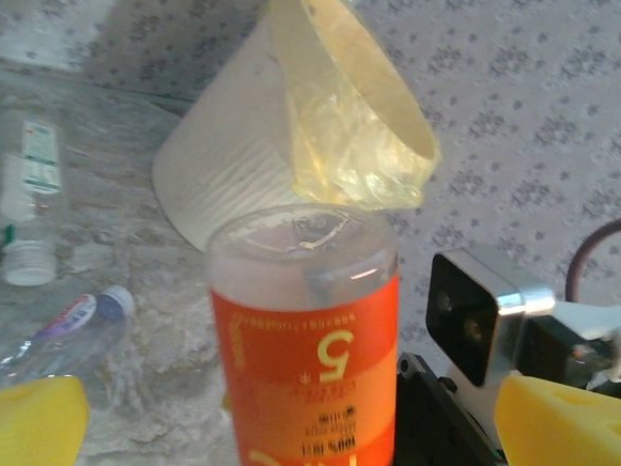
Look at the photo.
the white cap at (30,263) distance to camera: 35cm.
the orange label at (311,375) forward offset from the jaw tips along the tool axis: 2cm.
lateral move to align with the white cap at (30,263): 22cm left.
